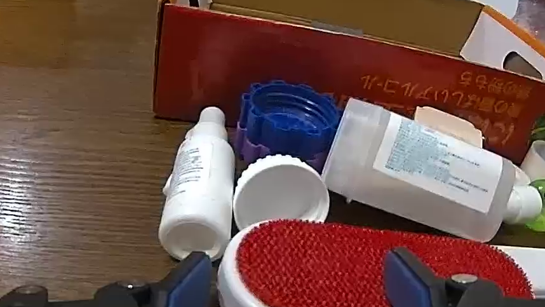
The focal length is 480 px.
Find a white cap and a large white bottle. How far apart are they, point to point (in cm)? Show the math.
White cap: at (279, 194), depth ~ 19.7 cm
Large white bottle: at (417, 175), depth ~ 19.9 cm
Difference across the image ~ 5.9 cm
Depth difference = 19.9 - 19.7 = 0.2 cm
Straight-line distance = sqrt(difference across the image**2 + depth difference**2) = sqrt(5.9**2 + 0.2**2) = 5.9 cm
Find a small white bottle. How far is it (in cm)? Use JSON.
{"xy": [197, 191], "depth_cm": 18.8}
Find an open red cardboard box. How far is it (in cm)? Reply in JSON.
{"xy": [335, 75], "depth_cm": 27.7}
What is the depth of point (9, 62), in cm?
29.0
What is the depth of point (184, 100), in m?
0.274
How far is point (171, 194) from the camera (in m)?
0.189
